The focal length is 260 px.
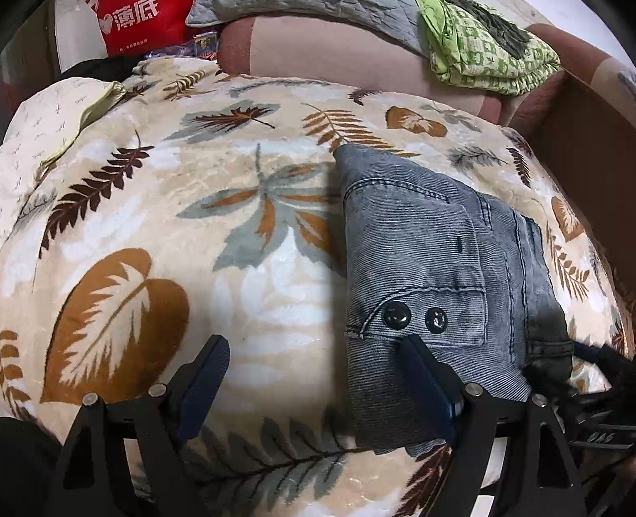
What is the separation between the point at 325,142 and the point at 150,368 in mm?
287

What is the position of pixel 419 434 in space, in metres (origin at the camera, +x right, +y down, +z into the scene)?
(0.047, 0.080, 0.090)

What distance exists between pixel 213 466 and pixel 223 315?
0.309 feet

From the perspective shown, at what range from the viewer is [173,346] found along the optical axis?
0.129 meters

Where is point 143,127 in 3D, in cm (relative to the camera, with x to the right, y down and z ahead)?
(-24.2, -18.8, 26.1)

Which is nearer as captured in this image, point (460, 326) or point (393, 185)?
point (460, 326)

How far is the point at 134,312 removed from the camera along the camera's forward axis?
0.443 ft

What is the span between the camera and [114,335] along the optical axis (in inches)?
4.82

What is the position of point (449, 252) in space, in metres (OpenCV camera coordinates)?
(0.080, -0.004, 0.141)

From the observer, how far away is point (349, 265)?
15.1cm

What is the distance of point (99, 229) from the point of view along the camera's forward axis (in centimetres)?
16.7

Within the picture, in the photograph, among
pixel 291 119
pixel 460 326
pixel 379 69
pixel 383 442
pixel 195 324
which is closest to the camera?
pixel 383 442

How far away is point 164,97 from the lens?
0.325 meters

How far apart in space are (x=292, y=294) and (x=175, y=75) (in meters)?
0.584

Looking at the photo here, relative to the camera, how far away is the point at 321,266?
0.598ft

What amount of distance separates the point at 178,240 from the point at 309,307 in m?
0.112

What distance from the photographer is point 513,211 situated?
0.632ft

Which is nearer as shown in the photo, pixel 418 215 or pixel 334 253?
pixel 418 215

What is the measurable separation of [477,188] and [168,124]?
1.403 ft

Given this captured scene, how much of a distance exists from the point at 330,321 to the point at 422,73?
0.642m

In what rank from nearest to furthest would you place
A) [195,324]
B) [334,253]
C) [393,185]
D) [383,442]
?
[383,442]
[195,324]
[393,185]
[334,253]

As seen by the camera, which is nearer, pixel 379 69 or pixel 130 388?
pixel 130 388

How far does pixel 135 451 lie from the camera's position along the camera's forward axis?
0.288ft
